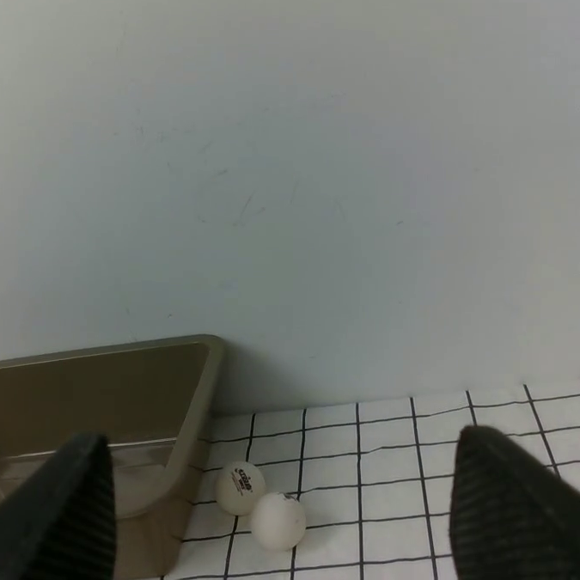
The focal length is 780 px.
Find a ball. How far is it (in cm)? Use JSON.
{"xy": [277, 521], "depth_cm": 54.1}
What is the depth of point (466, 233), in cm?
60.6
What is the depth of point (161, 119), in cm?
60.6
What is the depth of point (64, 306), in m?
0.70
